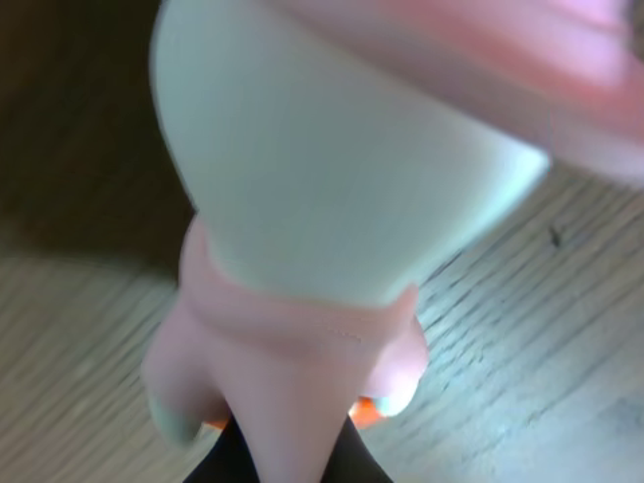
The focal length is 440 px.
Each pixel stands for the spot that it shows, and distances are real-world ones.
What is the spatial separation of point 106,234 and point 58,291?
0.066 feet

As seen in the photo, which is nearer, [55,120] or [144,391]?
[55,120]

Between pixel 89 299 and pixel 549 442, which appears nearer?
pixel 89 299

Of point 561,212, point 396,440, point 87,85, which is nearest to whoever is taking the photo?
point 87,85

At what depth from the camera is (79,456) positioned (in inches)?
4.79

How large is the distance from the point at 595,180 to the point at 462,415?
0.078 m

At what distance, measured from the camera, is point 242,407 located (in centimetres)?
7.4

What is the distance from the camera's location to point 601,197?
0.115 meters

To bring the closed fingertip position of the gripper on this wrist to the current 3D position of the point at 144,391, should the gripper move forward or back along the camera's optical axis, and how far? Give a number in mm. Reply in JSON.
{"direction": "forward", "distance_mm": 21}

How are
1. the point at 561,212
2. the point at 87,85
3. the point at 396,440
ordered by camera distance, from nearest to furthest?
1. the point at 87,85
2. the point at 561,212
3. the point at 396,440

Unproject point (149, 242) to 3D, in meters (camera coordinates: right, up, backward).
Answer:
(-0.040, 0.000, -0.099)

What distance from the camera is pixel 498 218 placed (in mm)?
112

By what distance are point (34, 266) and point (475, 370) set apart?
0.122m

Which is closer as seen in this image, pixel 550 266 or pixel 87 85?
pixel 87 85

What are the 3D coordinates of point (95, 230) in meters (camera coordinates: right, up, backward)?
(-0.052, 0.003, -0.095)

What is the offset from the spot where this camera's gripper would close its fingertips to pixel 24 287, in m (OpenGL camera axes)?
(-0.063, 0.023, -0.004)

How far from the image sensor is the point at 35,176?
0.088 m

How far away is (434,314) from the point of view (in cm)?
12.1

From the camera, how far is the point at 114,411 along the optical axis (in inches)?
4.61

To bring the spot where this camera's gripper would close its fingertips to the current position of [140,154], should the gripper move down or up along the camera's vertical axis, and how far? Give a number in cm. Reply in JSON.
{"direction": "up", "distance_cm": 5.3}

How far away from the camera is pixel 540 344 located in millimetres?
132

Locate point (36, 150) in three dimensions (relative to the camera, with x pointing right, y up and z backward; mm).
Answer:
(-60, 19, -86)

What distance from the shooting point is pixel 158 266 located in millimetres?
102

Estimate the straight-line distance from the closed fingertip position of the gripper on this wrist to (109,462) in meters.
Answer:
0.070

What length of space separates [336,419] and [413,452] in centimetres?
8.2

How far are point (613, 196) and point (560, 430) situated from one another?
8.1 centimetres
